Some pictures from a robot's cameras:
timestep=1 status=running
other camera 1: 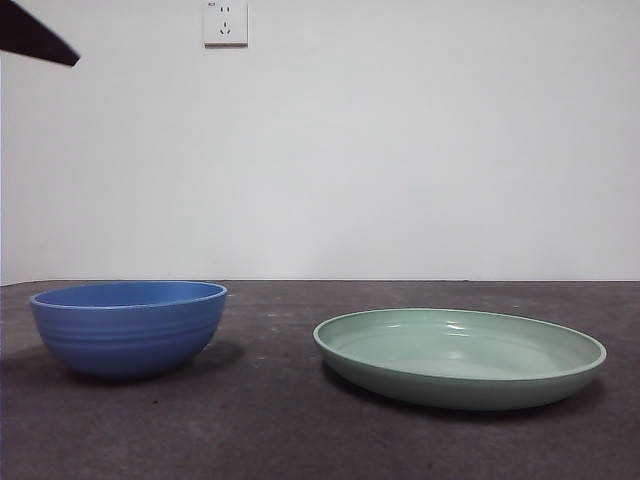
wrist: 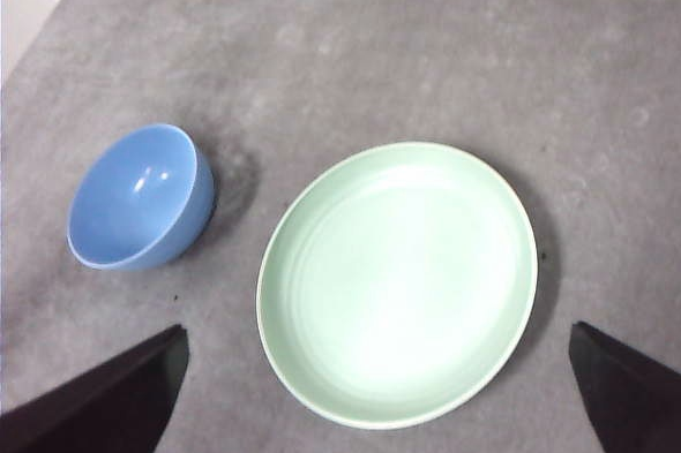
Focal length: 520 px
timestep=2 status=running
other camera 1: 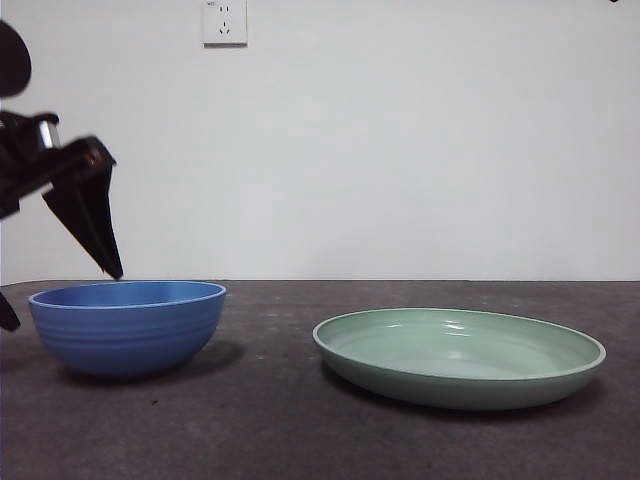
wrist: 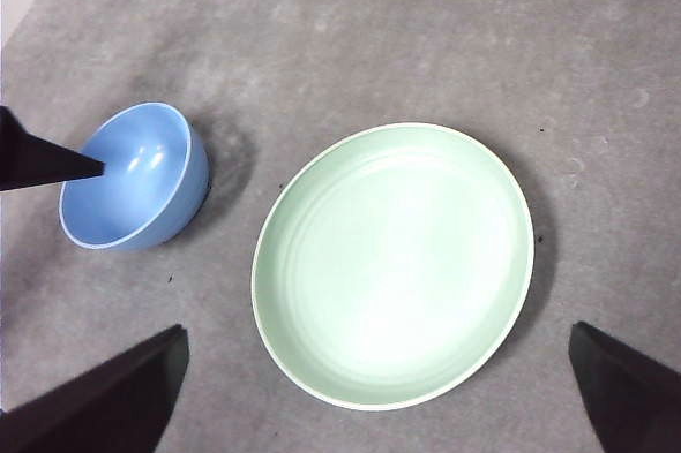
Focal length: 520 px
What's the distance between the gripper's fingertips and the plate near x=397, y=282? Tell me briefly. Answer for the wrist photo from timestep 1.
I'd put it at 242 mm.
